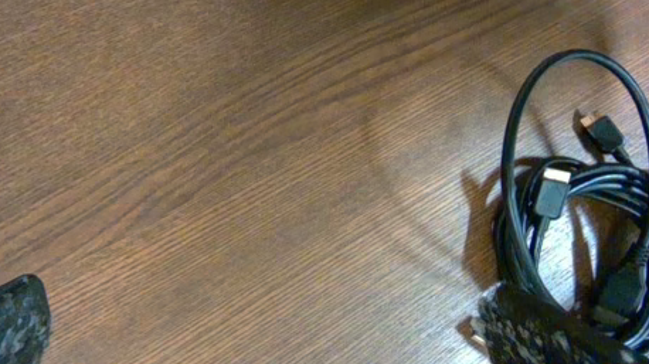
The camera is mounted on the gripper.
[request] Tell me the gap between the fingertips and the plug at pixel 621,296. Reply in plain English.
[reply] Around 26.7 cm to the plug at pixel 621,296.
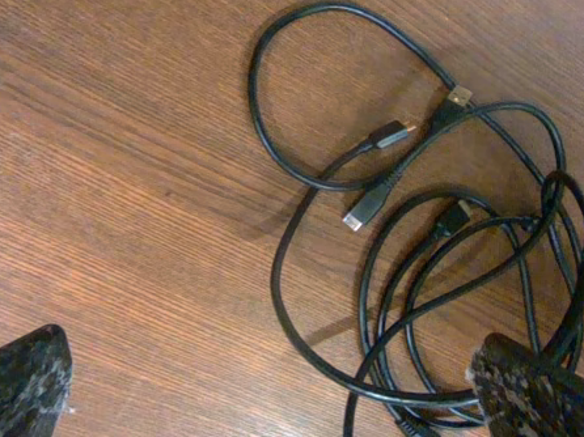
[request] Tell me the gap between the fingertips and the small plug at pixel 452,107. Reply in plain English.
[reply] Around 25.0 cm to the small plug at pixel 452,107.
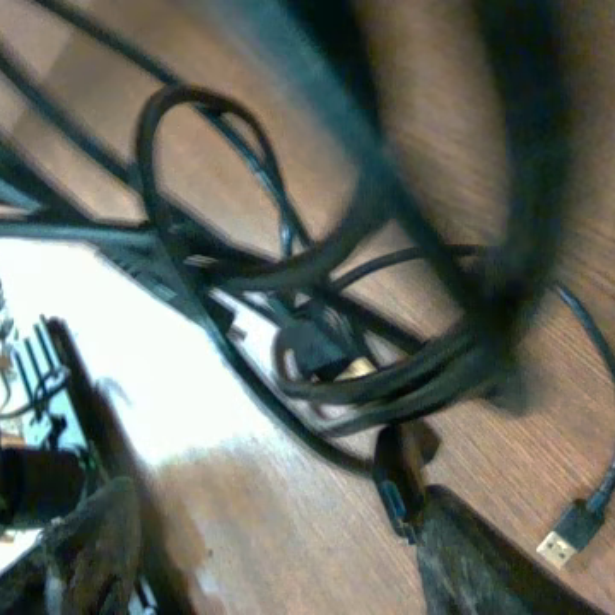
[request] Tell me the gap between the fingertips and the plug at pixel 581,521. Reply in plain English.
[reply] Around 22.4 cm to the plug at pixel 581,521.
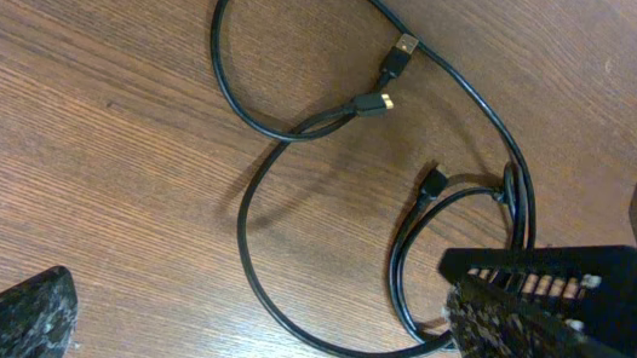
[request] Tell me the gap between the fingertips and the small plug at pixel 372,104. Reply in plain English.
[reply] Around 20.8 cm to the small plug at pixel 372,104.
